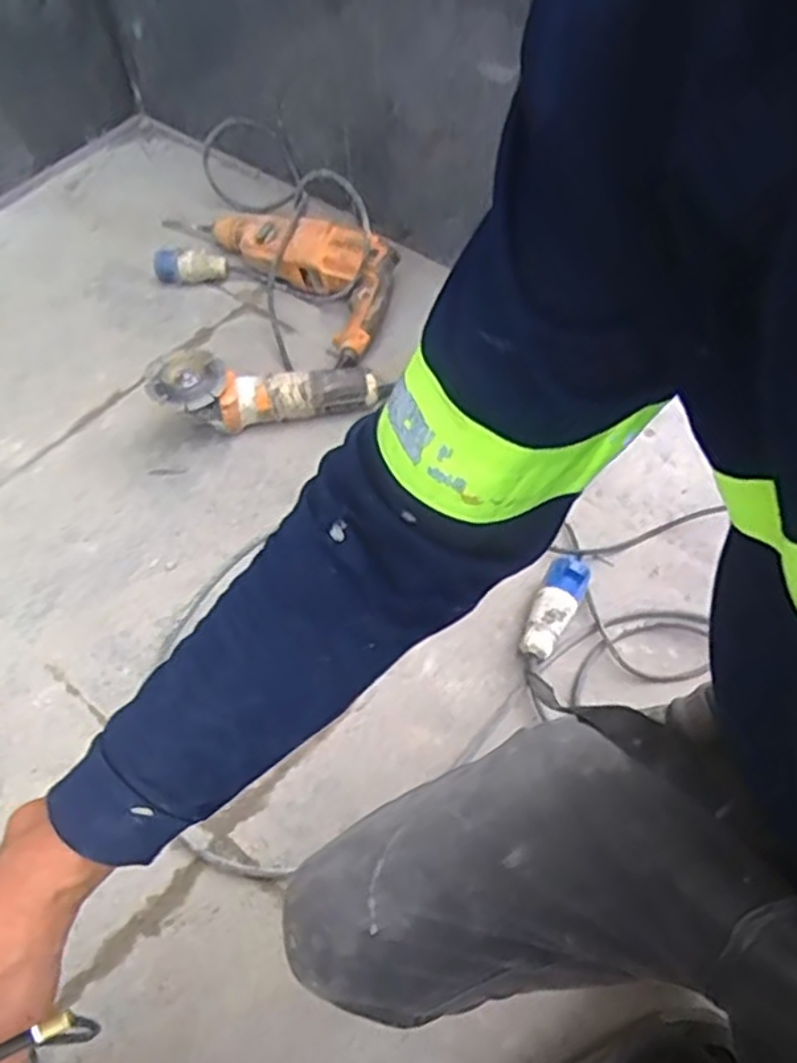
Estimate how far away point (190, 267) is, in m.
1.237
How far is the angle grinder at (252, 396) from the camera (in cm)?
107.4
